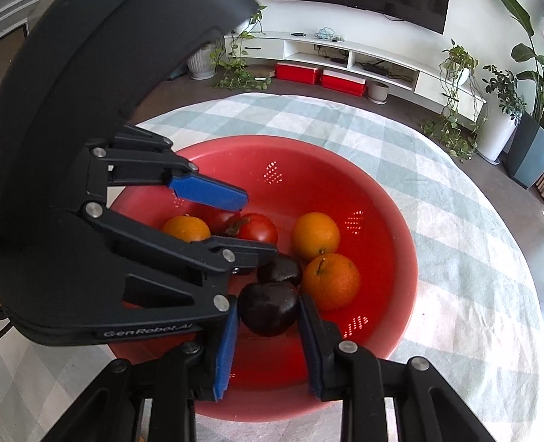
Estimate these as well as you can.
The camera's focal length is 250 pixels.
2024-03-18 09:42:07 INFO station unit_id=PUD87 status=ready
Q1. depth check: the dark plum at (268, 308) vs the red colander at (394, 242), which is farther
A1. That's the red colander.

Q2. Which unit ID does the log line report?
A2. The unit ID is PUD87.

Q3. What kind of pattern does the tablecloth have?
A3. Pale blue-grey and white checks

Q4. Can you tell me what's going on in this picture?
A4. A black robotic gripper reaches over a red bowl of mixed produce on a checked tablecloth, with a white console and potted plants in the background.

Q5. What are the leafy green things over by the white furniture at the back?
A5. They are potted plants.

